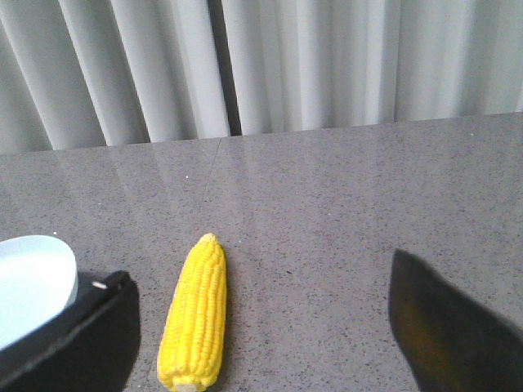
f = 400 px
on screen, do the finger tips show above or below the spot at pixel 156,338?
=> The finger tips appear above the spot at pixel 156,338 in the image.
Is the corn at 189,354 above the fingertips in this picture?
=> No.
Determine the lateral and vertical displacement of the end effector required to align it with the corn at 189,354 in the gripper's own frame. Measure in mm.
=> The gripper should go 57 mm left and 160 mm down.
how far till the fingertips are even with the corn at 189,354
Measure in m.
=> The corn at 189,354 is 0.149 m ahead.
